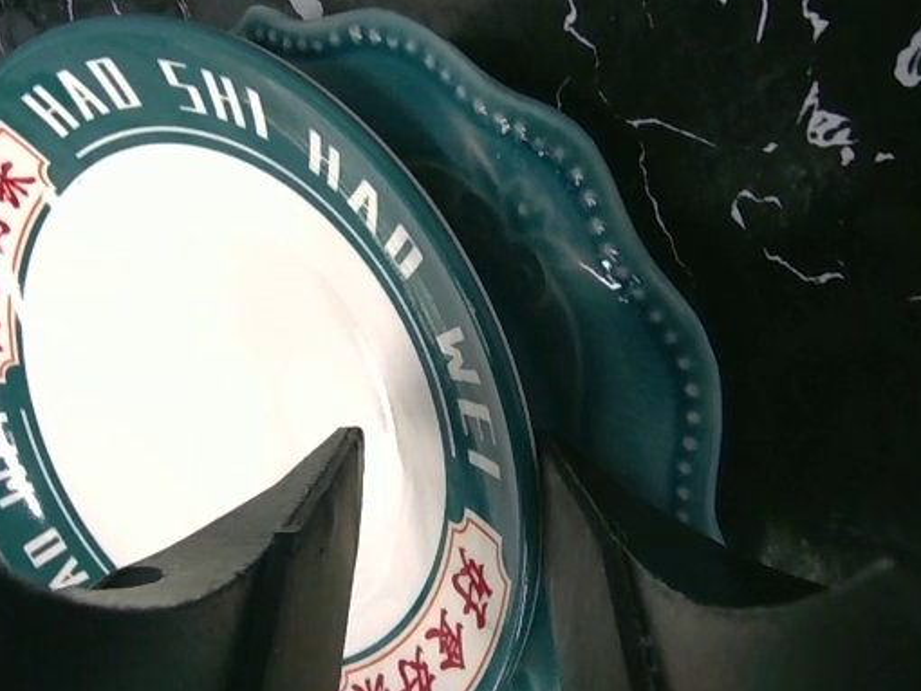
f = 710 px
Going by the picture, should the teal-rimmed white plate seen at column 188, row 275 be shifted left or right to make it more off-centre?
left
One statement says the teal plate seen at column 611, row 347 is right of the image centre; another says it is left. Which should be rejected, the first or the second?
the second
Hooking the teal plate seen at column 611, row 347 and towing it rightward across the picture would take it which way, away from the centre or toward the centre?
away from the centre
